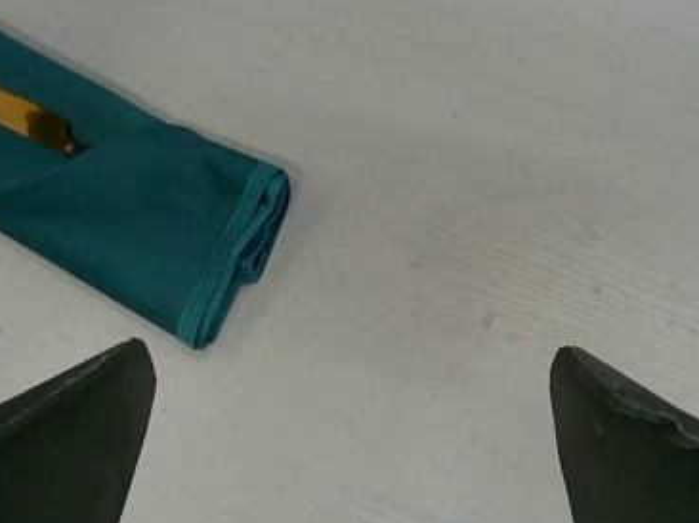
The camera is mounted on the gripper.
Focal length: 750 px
**Question:** Is the gold knife seen at (8, 109) still farther away than 40 cm along the line the tool tip is pointing? Reply YES or NO.
**Answer:** NO

**Question:** Lateral offset direction of the gold knife seen at (8, 109) relative to the TCP: left or right?
**Answer:** Left

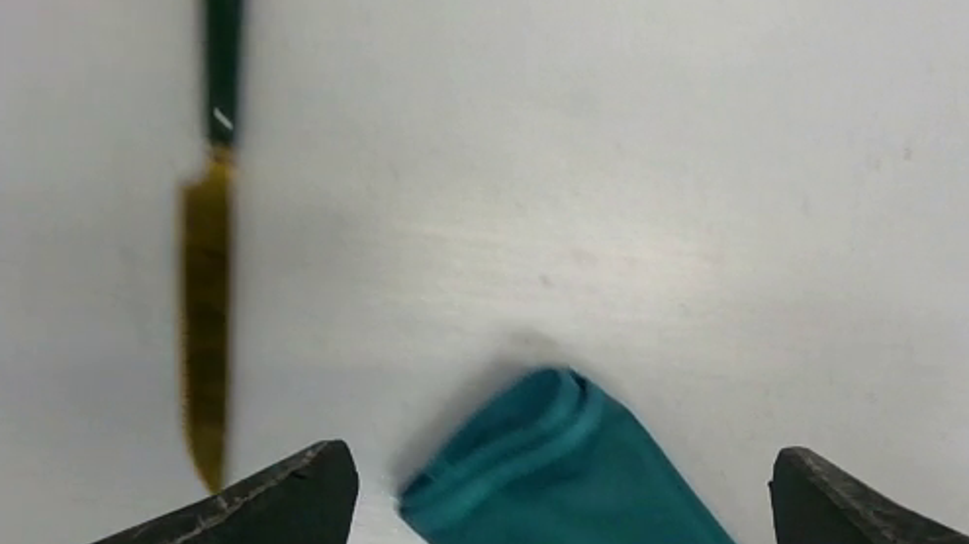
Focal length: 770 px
**Question:** Is the plain teal soft-cloth napkin seen at (551, 501) still farther away than 3 cm along the line the tool tip is pointing? Reply YES or NO.
**Answer:** YES

**Question:** Lateral offset direction of the knife seen at (202, 198) relative to the TCP: left or right?
**Answer:** Left

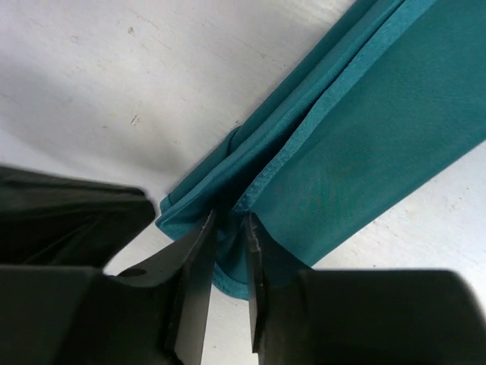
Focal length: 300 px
**Question:** Is the plain teal soft-cloth napkin seen at (382, 106) still farther away than 6 cm along the line the tool tip is pointing? Reply YES or NO.
**Answer:** NO

**Question:** Lateral offset direction of the plain teal soft-cloth napkin seen at (382, 106) relative to the TCP: left or right?
**Answer:** Right

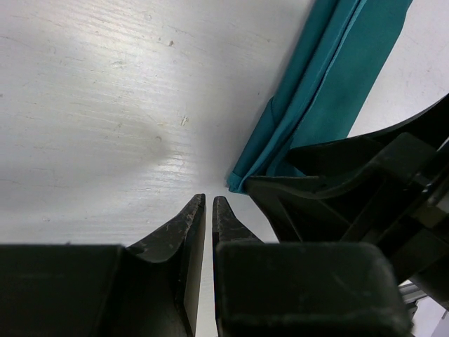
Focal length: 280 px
**Question:** Is the plain teal soft-cloth napkin seen at (348, 38) still farther away than 5 cm along the line the tool tip is pointing? Reply YES or NO.
**Answer:** YES

**Question:** Lateral offset direction of the plain teal soft-cloth napkin seen at (348, 38) relative to the TCP: left or right?
**Answer:** Right

